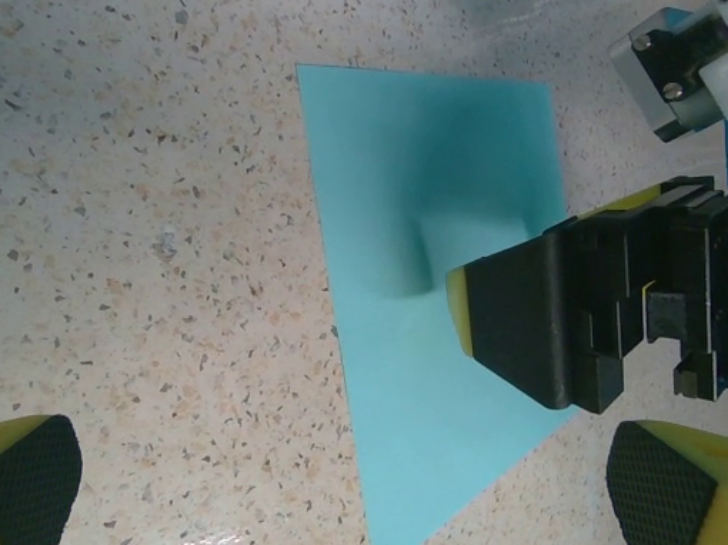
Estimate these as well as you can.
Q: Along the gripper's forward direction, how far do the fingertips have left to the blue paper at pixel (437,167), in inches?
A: That'd be 7 in.
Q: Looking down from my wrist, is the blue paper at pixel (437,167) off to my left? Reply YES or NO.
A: NO
